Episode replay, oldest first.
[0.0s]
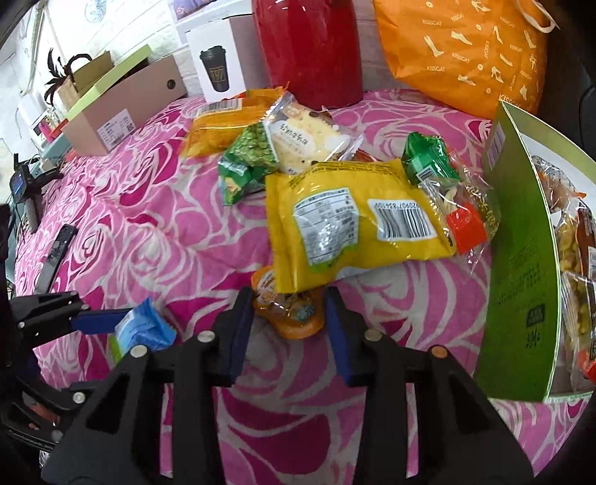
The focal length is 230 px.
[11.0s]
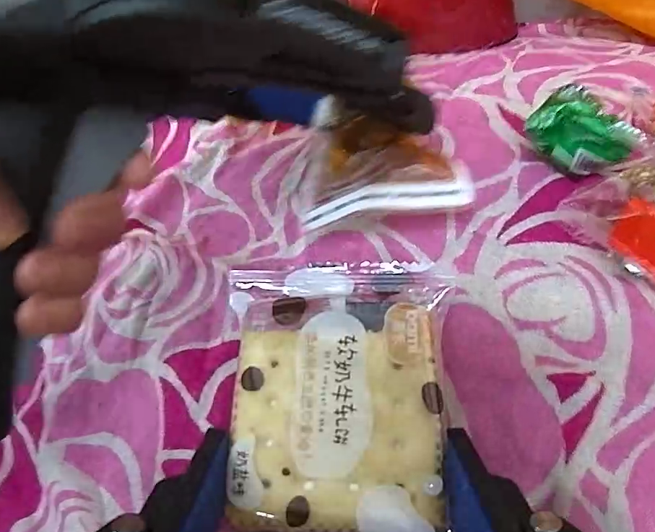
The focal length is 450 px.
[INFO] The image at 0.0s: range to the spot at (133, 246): 7.0 in.
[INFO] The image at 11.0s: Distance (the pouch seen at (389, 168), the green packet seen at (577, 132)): 3.2 in.
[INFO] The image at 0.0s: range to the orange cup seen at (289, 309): 4.4 in.
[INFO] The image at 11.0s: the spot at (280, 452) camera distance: 4.1 in.
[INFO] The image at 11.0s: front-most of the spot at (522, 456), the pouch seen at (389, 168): The spot at (522, 456).
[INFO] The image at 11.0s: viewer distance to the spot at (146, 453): 5.5 in.
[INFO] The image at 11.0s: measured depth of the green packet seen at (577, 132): 6.1 in.
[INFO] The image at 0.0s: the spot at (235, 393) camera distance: 4.0 in.
